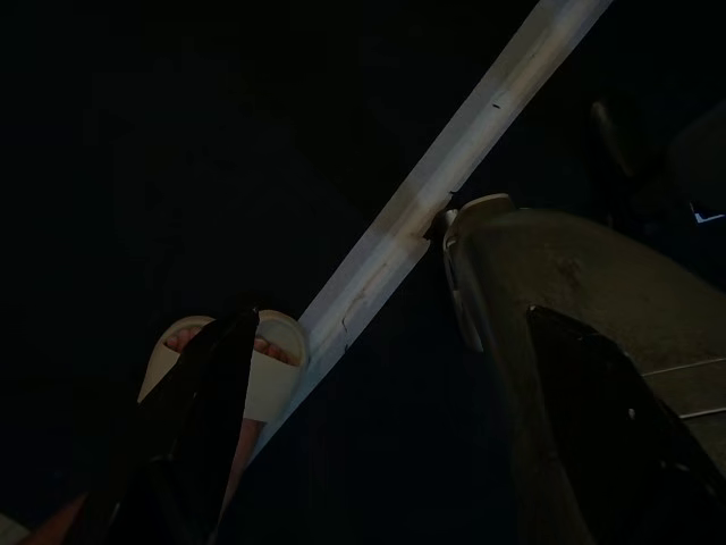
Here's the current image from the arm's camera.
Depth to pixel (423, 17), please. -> 51.9 cm
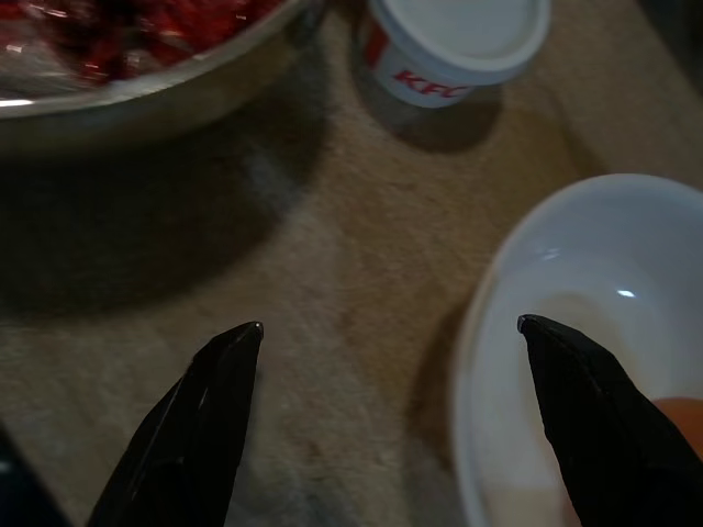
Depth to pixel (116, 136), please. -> 9.4 cm
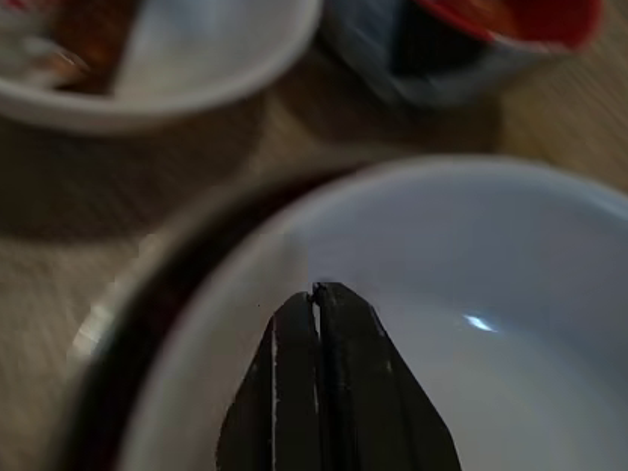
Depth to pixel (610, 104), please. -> 31.9 cm
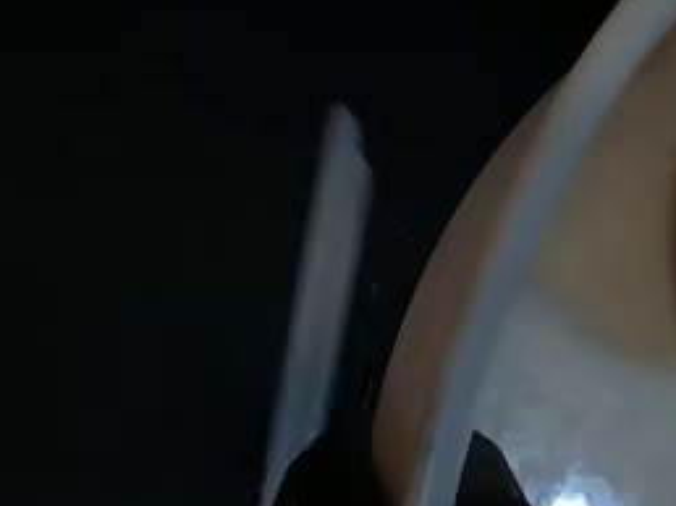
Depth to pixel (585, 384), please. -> 13.3 cm
